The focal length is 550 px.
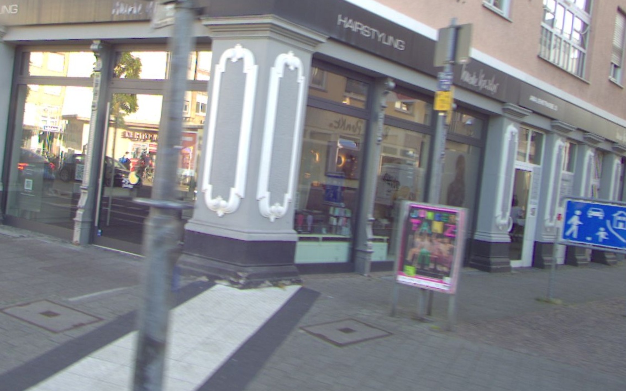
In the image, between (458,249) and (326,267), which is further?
(326,267)

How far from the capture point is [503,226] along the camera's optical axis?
1175 cm

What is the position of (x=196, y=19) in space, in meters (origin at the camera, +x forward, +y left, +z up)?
(2.44, 0.54, 0.78)

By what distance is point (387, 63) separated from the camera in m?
8.41

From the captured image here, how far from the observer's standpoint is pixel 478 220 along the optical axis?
11.6m

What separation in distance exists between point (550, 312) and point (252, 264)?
4.15 metres

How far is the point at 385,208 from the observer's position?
991cm

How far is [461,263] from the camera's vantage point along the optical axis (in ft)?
19.8

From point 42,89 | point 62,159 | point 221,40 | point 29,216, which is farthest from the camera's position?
point 62,159

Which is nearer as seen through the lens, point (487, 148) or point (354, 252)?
point (354, 252)

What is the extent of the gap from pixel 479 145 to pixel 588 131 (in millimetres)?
4413

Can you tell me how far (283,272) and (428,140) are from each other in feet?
14.7

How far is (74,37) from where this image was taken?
782cm

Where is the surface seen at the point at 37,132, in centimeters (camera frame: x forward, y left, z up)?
(857, 460, 102)

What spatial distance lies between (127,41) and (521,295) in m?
7.01

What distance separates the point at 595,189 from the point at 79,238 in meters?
14.1

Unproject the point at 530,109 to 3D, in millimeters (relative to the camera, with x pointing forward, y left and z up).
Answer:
(11862, -4374, 1718)

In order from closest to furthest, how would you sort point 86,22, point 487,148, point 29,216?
point 86,22 → point 29,216 → point 487,148

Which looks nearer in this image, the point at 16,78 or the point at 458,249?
the point at 458,249

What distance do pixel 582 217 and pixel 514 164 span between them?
306 centimetres

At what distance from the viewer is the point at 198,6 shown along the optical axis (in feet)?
7.98

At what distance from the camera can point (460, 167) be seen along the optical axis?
11125 millimetres

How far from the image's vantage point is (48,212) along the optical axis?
962cm
